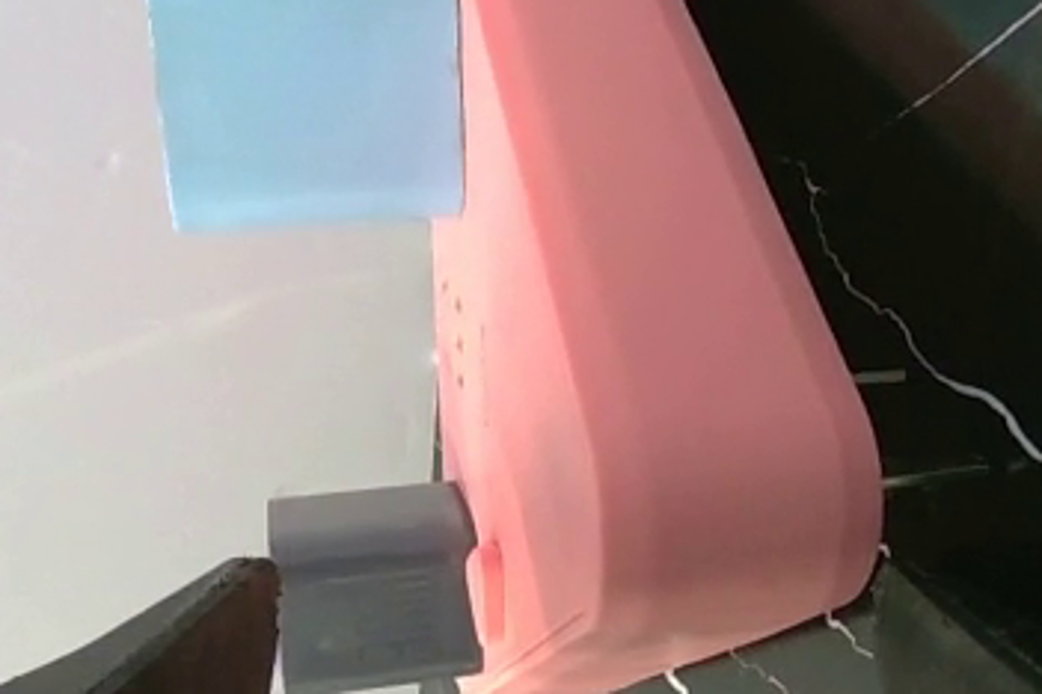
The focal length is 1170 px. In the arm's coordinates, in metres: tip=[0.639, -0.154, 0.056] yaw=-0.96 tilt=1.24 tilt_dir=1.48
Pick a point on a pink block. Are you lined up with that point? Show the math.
Pink block: at (657, 434)
Where the gripper would land if lowered straight down: (573, 591)
Offset right in the image ≈ 0.032 m
Offset up in the image ≈ 0.026 m
Image right, in the arm's axes = (cos(yaw), sin(yaw)) = (cos(-0.96), sin(-0.96)) = (0.574, -0.819)
Image up, in the arm's axes = (-sin(yaw), cos(yaw)) = (0.819, 0.574)
Move = offset right · image right + offset up · image up = 0.032 · (0.574, -0.819) + 0.026 · (0.819, 0.574) = (0.040, -0.011) m
Target = tip + move = (0.639, -0.154) + (0.040, -0.011) = (0.679, -0.165) m
Length of the move = √(0.040² + (-0.011)²) = 0.041 m
Lined up (within 0.02 m)? 0.041 ≥ 0.02, so no
